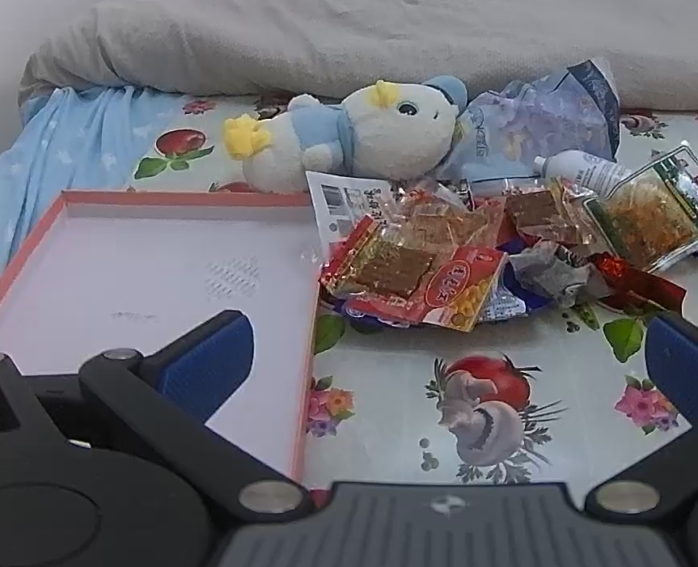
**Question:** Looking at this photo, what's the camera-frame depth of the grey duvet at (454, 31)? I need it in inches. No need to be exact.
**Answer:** About 33 inches from the camera.

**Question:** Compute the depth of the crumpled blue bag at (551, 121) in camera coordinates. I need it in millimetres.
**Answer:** It's roughly 630 millimetres from the lens.

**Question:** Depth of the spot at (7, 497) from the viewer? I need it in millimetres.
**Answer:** Maybe 61 millimetres.

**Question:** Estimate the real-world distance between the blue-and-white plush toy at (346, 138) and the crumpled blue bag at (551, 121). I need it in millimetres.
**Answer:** It comes to 232 millimetres.

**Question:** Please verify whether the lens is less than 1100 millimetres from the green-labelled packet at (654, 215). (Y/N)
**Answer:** Y

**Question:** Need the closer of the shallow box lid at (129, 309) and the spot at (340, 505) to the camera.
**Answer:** It looks like the spot at (340, 505) is nearer.

